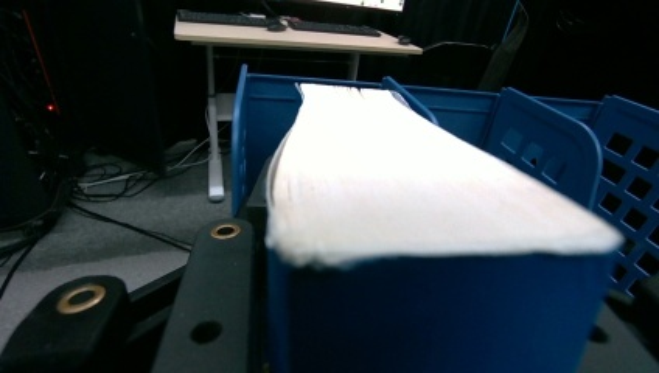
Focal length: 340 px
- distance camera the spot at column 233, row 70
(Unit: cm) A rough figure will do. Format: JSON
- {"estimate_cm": 178}
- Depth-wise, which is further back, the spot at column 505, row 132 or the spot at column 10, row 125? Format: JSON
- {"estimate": "spot at column 10, row 125"}
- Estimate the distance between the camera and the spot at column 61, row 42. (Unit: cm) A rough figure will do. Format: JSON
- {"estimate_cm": 141}
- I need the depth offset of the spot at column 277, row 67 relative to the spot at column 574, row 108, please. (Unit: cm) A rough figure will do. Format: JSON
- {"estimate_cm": 164}
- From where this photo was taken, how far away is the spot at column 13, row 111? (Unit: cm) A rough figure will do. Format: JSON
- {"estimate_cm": 119}
